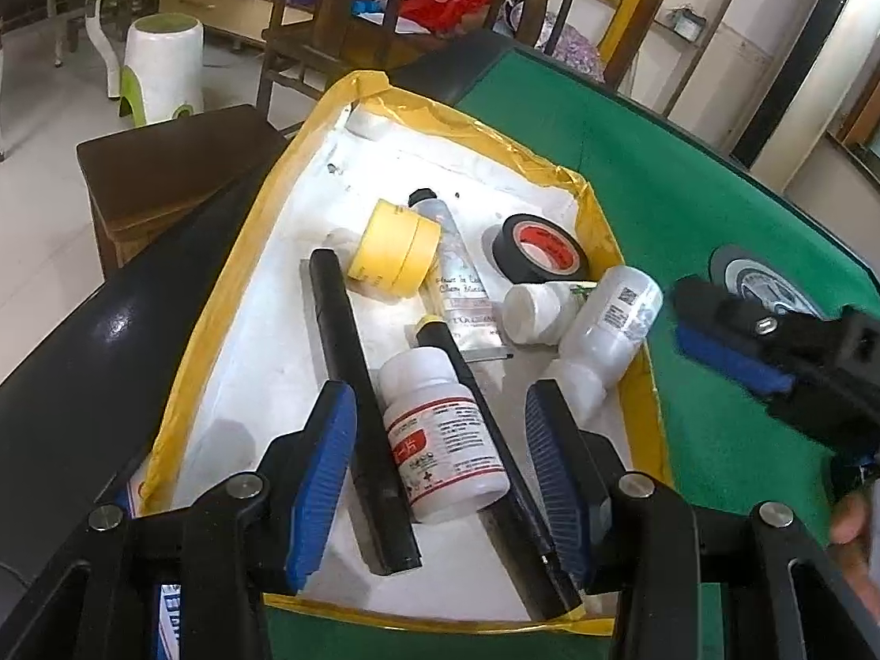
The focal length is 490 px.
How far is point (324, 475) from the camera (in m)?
0.09
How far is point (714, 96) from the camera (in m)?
1.90
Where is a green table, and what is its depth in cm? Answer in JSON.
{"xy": [667, 190], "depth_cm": 47.5}
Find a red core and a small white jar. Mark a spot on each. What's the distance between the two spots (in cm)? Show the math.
Red core: at (537, 245), depth ≈ 28.3 cm
Small white jar: at (533, 314), depth ≈ 21.9 cm
Difference in the image plane ≈ 3.8 cm
Depth difference = 28.3 - 21.9 = 6.4 cm
Straight-line distance = sqrt(difference in the image plane^2 + depth difference^2) = sqrt(3.8^2 + 6.4^2) = 7.4 cm
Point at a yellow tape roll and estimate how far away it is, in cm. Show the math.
Pixel: (392, 245)
Opposite edges: (378, 294), (415, 212)
Size in pixels = sqrt((415 - 378)^2 + (294 - 212)^2) = 90 px
Physical size ≈ 3.8 cm
Depth = focal length * physical size / size in pixels = 490 * 3.8 / 90 = 20.7 cm
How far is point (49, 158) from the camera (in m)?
1.14
